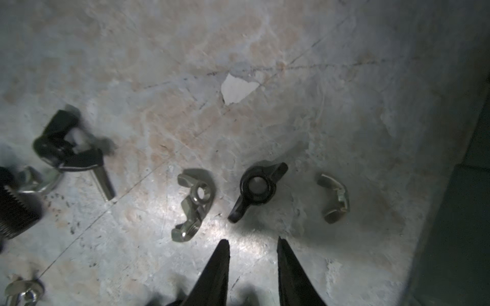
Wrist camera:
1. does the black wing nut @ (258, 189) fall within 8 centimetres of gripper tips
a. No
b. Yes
b
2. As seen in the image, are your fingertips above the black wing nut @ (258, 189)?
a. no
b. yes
a
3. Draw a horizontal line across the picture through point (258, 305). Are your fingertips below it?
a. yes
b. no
b
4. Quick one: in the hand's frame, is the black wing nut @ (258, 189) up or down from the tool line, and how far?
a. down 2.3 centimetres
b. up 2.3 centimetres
b
